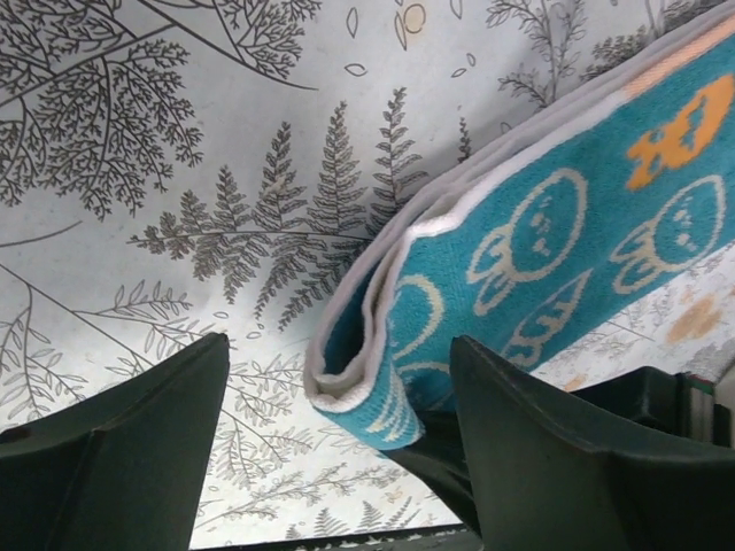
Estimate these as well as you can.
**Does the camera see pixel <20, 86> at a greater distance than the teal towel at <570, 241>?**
no

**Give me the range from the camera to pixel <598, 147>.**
185 millimetres

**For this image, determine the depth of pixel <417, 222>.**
162 millimetres

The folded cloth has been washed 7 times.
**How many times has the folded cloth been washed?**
7 times

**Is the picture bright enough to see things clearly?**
Yes, the scene is lit well enough to see clearly, though the lower corners are dark.

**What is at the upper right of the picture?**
It is a folded teal cloth, like a towel, with pale and orange designs.

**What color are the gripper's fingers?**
Black

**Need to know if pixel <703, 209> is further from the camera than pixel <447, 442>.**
yes

